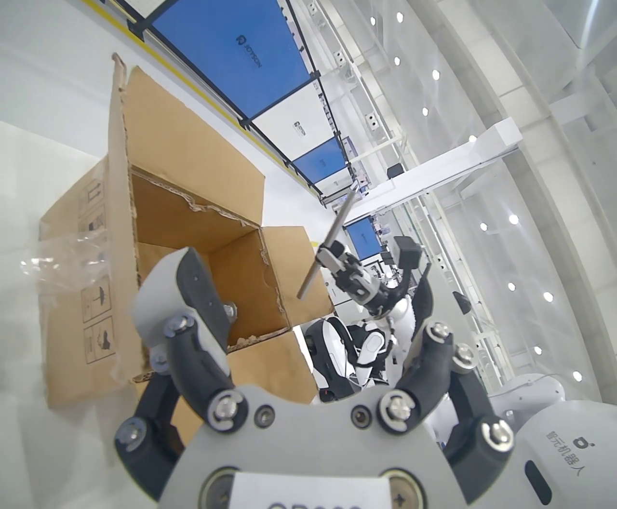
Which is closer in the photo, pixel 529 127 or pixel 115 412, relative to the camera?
pixel 115 412

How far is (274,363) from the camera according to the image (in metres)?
0.349

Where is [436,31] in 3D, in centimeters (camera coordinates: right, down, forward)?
(366.6, -670.2, 634.3)

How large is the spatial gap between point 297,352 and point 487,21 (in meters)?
9.489

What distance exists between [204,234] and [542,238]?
894.0 centimetres

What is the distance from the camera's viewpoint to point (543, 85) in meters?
5.208

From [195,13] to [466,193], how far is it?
9.560 m

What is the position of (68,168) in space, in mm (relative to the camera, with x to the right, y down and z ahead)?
(-388, -135, 336)

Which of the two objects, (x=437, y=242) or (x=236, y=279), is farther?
(x=437, y=242)

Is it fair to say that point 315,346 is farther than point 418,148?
No

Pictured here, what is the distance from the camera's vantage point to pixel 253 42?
204.2 centimetres

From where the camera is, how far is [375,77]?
841.2cm

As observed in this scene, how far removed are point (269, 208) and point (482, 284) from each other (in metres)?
9.494

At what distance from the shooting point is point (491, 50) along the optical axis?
5602 millimetres

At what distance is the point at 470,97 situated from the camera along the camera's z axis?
255.14 inches

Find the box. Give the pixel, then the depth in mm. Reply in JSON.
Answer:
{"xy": [158, 159], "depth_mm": 286}

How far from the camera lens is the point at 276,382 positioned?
13.00 inches

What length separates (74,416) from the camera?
23.9 cm
